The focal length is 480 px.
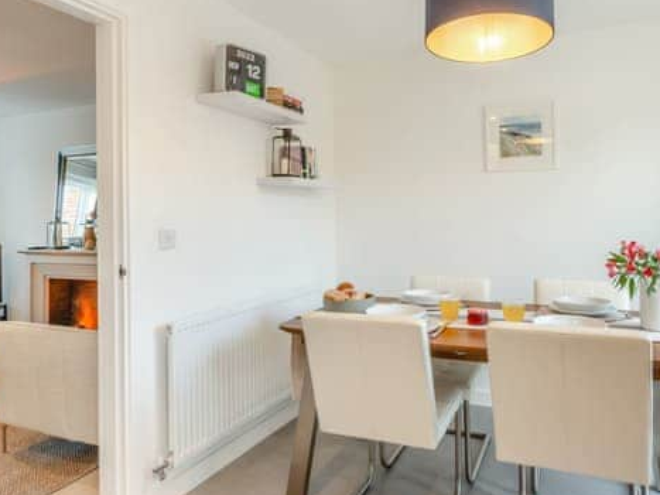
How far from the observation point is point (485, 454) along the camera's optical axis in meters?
2.53

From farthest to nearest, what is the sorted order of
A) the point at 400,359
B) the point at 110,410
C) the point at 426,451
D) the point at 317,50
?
the point at 317,50
the point at 426,451
the point at 110,410
the point at 400,359

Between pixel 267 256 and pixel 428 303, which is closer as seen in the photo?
pixel 428 303

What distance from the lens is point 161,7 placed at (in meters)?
2.17

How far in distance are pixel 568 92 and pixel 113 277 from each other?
8.96 ft

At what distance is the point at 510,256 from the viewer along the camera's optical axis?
10.1 feet

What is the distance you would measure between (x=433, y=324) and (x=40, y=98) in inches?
163

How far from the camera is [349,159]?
357 cm

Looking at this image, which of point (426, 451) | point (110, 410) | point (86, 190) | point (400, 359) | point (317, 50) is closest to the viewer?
point (400, 359)

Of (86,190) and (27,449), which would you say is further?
(86,190)

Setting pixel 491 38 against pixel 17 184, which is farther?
pixel 17 184

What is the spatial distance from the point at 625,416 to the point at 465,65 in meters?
2.44

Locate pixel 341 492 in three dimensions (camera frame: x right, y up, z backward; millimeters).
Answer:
(59, -1104, -2250)

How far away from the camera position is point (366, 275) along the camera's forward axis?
140 inches

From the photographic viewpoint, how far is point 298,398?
88.6 inches

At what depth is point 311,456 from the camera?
2.14m

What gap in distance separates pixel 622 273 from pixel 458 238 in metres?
1.41

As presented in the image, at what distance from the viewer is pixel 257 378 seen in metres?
2.74

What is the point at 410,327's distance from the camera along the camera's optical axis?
162 centimetres

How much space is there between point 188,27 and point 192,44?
8cm

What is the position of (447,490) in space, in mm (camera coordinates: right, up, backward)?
(540, -1099, -2225)

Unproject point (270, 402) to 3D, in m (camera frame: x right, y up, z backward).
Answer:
(-0.33, -0.88, -2.86)

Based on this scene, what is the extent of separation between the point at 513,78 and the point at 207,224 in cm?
212
